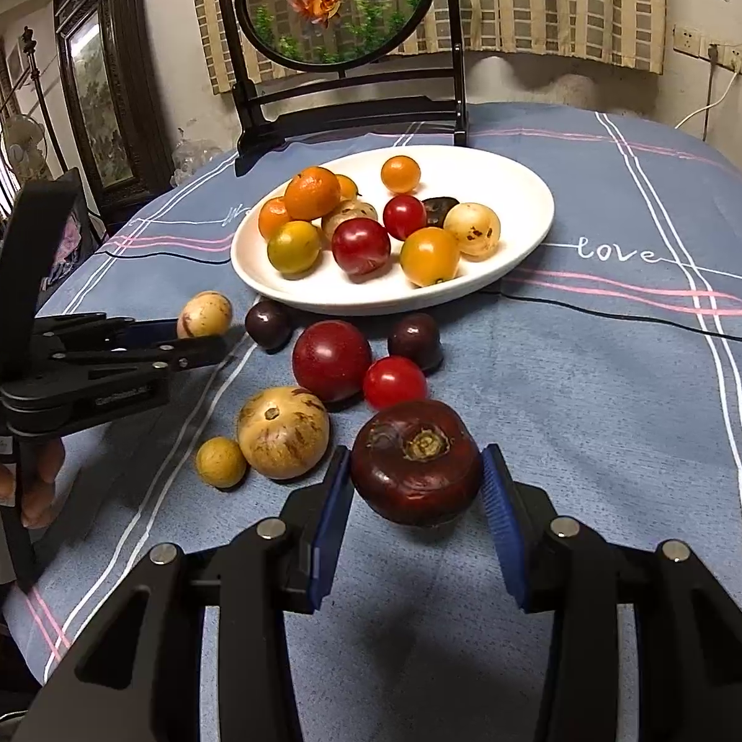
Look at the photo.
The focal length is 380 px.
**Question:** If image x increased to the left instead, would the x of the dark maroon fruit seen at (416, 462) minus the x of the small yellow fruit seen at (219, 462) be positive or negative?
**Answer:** negative

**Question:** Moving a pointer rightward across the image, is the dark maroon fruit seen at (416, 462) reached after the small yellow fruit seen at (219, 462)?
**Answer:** yes

